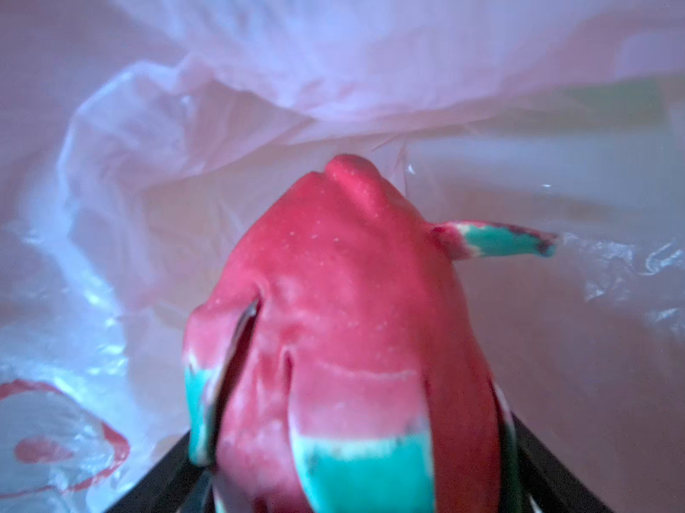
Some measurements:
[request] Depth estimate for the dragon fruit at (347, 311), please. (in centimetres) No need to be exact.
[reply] 6 centimetres
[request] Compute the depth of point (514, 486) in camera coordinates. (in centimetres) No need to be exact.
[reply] 6 centimetres
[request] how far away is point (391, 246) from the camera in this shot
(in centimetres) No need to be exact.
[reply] 7 centimetres
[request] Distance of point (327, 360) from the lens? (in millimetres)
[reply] 59 millimetres
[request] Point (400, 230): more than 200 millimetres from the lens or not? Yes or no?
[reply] no
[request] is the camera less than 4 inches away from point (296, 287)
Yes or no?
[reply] yes
